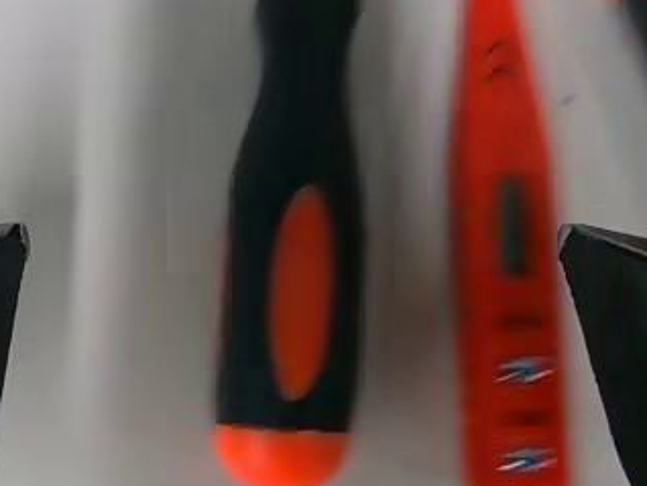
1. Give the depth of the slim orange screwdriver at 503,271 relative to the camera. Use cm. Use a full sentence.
From the lens, the slim orange screwdriver at 503,271 is about 13.0 centimetres away.
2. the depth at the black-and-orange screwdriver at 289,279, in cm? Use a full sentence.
Measured from the camera, the black-and-orange screwdriver at 289,279 is 12.3 centimetres away.
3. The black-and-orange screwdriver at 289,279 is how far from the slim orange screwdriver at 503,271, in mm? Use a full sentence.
The slim orange screwdriver at 503,271 and the black-and-orange screwdriver at 289,279 are 34 millimetres apart.
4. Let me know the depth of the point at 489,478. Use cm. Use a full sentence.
The range from the camera to the point at 489,478 is 12.5 centimetres.
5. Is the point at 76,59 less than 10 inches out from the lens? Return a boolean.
True
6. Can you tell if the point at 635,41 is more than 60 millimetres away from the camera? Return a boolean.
True
